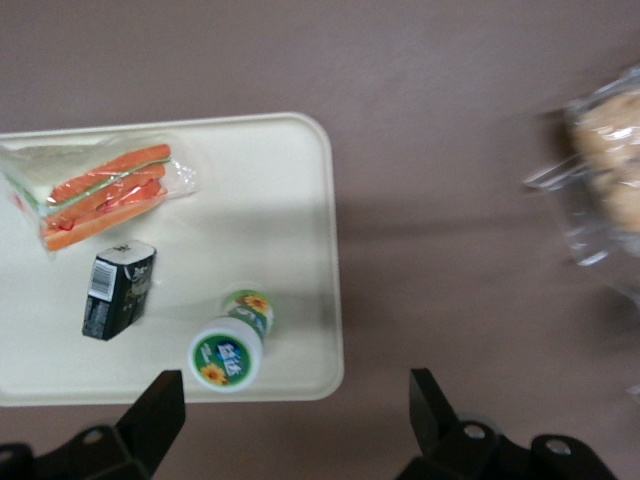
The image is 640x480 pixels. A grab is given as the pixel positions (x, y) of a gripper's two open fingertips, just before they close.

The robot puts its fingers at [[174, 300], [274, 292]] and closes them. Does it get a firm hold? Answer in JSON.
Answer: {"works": false, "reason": "slips"}

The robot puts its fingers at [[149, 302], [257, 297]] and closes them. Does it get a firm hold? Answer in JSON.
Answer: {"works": false, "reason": "slips"}

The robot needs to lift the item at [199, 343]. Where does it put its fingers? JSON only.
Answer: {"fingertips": [[191, 319], [274, 363]]}

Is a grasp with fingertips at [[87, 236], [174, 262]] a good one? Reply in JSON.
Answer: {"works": false, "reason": "blocked"}

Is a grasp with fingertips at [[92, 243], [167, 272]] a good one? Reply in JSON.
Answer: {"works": false, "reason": "blocked"}

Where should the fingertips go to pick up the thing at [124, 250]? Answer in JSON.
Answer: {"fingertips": [[81, 276], [166, 302]]}

